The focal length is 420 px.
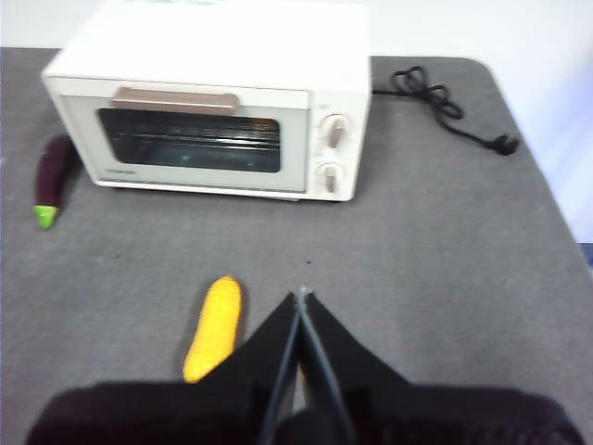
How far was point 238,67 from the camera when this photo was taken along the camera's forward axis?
47.2 cm

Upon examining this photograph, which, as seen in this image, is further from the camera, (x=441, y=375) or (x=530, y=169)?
(x=530, y=169)

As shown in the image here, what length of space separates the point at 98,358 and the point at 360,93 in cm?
40.6

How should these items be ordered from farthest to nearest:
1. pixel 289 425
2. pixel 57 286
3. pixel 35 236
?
pixel 35 236
pixel 57 286
pixel 289 425

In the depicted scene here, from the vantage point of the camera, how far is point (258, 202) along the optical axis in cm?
61.6

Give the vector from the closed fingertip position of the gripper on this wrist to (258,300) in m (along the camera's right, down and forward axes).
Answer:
(-0.056, 0.072, 0.377)

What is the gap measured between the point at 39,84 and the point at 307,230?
592mm

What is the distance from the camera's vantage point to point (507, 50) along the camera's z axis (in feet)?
2.89

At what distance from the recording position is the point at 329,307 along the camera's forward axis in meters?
0.51

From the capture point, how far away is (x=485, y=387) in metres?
0.45

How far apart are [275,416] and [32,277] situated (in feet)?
1.79

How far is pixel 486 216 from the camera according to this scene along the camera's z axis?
2.022ft

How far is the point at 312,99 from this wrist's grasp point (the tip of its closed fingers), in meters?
0.37

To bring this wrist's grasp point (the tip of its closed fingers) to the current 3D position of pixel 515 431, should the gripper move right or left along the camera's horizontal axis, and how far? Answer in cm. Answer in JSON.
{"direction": "right", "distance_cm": 2.7}

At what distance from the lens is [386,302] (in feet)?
1.70

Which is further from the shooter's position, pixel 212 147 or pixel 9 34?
pixel 9 34

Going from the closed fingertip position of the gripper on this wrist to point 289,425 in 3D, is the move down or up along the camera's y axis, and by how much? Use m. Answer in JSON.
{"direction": "down", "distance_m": 0.021}

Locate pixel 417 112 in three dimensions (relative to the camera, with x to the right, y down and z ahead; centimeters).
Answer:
(21.0, -20.1, 77.5)

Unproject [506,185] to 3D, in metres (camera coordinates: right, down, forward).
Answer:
(0.318, -0.055, 0.659)

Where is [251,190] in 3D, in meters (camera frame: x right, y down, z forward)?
(-0.073, -0.043, 0.583)

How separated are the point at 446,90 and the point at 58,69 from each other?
0.64 meters

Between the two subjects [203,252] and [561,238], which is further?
[561,238]

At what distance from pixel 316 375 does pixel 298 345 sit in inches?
0.74

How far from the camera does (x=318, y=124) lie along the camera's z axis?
0.49 m

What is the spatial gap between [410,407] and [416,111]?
0.78 metres

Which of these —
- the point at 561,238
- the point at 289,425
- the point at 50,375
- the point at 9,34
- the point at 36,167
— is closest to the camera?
the point at 289,425

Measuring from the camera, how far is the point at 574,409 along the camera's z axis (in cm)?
44.2
